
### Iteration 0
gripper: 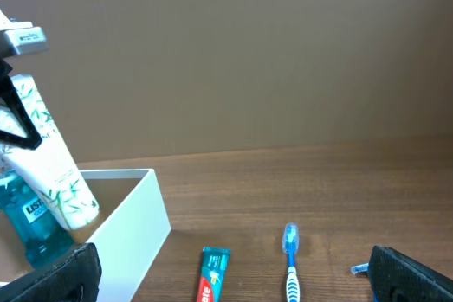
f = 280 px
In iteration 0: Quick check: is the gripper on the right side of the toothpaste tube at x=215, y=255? Yes.

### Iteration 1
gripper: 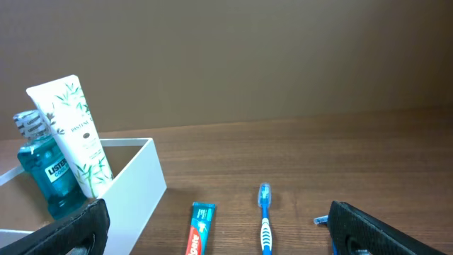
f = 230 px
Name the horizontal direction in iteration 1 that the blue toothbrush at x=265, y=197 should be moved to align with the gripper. left
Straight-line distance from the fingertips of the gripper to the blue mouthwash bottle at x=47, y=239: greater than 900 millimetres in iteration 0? No.
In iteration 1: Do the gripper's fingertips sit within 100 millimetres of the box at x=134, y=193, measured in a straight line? No.
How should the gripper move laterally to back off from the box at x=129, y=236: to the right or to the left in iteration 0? right
